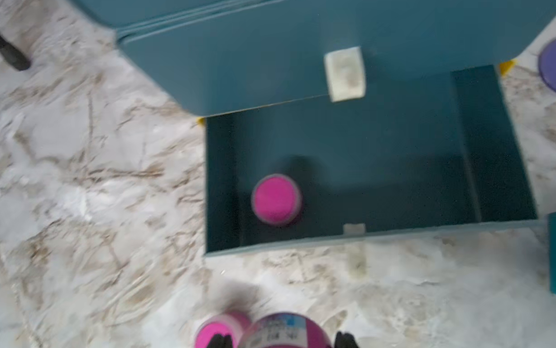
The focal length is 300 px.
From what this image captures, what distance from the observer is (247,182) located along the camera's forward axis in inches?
10.07

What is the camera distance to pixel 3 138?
330mm

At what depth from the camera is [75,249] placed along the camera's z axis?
0.280 meters

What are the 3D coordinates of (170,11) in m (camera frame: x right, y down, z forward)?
(-0.039, -0.055, 0.111)

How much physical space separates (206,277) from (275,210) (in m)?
0.088

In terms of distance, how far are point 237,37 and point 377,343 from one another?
20.4 cm

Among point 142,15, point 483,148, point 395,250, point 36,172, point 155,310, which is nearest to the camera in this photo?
point 142,15

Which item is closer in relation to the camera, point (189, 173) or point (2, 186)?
point (189, 173)

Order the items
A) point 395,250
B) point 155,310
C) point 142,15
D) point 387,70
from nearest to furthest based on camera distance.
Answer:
point 142,15 → point 387,70 → point 395,250 → point 155,310

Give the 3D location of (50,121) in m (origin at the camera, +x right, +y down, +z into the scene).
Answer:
(-0.237, -0.051, 0.322)

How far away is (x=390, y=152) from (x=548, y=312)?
0.462 feet

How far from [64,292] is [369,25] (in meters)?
0.311

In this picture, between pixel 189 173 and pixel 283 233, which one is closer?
pixel 283 233

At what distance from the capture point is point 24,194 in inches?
12.08

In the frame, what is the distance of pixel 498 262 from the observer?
0.208 metres

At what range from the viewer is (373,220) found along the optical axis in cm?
23.0

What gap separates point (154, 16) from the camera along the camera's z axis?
0.371 ft

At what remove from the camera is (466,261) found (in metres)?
0.212

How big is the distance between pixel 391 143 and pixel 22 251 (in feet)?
1.138

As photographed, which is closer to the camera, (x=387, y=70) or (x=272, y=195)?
(x=387, y=70)

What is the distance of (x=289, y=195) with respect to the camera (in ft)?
0.688

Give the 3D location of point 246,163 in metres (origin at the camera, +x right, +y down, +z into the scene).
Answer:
(-0.026, -0.008, 0.260)

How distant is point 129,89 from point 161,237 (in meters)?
0.146
